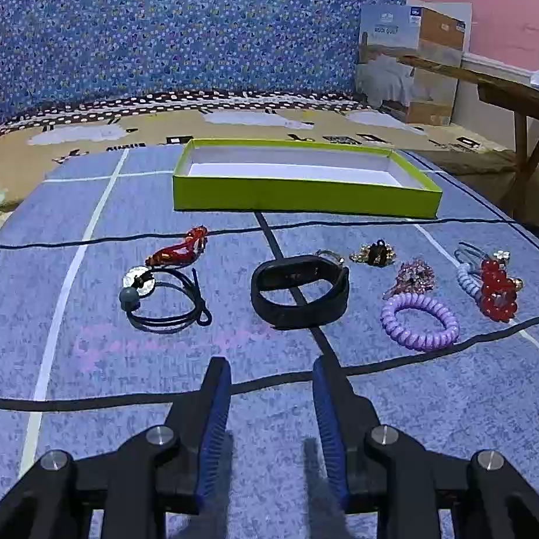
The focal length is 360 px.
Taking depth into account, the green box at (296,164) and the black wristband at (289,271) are 267 mm apart.
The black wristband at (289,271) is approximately 62 mm in width.
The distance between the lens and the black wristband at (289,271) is 241 mm.
